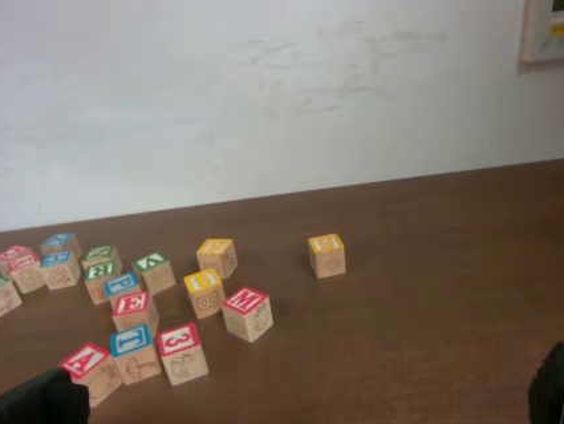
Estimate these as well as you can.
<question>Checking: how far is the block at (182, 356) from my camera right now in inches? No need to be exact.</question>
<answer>Approximately 13 inches</answer>
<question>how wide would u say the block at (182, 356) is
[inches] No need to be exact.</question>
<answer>Approximately 1 inch</answer>
